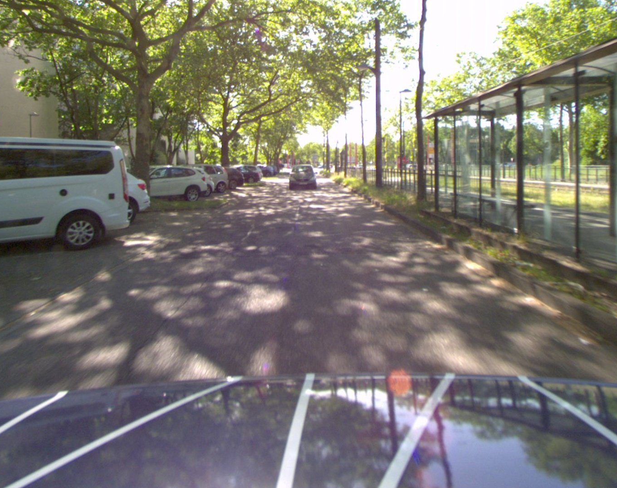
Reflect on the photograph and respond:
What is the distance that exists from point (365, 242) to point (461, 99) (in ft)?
109

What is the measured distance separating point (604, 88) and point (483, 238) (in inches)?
118

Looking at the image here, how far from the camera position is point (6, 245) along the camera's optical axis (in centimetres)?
706

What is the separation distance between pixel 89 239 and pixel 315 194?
15.7 meters

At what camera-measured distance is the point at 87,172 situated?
325 inches

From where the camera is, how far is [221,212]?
1475cm

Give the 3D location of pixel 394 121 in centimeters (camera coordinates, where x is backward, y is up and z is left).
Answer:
(-6580, 2014, -1420)

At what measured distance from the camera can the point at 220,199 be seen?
19.5m

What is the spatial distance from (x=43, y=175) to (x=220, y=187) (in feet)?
52.5

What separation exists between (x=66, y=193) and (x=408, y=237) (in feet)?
22.5

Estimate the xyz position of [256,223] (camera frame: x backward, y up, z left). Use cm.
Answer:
(-1208, 64, 151)

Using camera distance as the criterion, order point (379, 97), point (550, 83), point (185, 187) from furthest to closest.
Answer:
point (379, 97) > point (185, 187) > point (550, 83)

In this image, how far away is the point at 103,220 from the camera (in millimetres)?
7928

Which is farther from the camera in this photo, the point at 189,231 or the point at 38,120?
the point at 38,120

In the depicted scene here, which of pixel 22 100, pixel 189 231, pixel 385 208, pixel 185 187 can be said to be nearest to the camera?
pixel 189 231

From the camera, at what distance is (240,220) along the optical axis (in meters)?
12.8

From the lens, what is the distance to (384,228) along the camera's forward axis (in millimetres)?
10581

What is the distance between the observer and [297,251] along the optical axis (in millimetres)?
8217

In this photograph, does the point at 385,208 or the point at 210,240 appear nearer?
the point at 210,240

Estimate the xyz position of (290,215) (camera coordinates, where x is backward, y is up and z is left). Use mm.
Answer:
(-13533, 964, 600)

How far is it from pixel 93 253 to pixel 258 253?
124 inches

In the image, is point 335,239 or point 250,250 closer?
point 250,250

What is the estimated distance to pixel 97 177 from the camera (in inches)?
302
